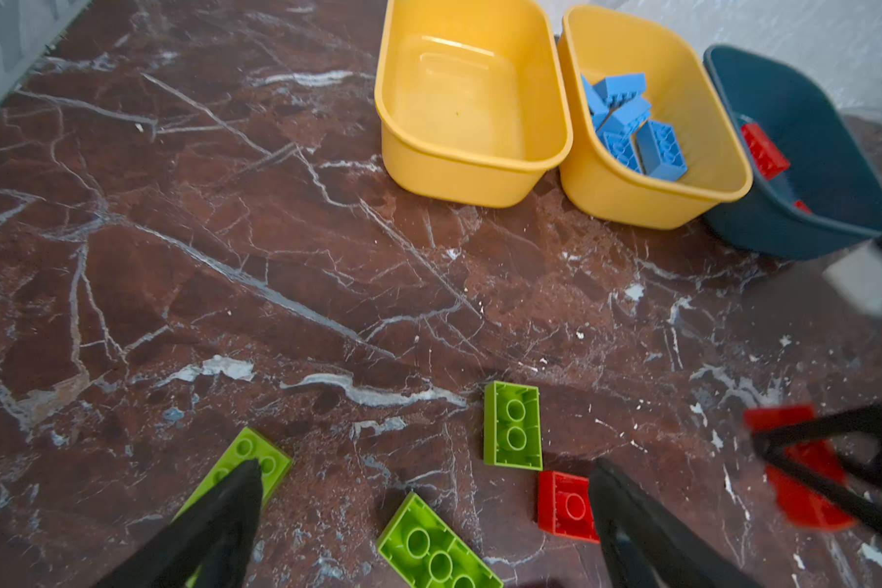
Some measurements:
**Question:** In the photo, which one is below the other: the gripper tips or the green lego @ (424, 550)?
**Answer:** the green lego @ (424, 550)

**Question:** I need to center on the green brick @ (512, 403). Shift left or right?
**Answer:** right

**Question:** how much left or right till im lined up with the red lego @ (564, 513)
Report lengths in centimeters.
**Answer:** 8.7 centimeters to the right

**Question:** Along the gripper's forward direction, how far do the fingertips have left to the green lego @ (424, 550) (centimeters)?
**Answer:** 4.0 centimeters

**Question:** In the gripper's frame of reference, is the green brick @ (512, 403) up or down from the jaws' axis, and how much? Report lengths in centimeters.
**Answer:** 7.6 centimeters down

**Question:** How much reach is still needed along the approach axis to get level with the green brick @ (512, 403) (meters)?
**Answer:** 0.107 meters

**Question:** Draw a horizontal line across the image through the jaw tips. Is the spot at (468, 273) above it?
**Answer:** yes

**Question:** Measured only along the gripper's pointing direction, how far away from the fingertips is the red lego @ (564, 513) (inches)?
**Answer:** 2.4 inches

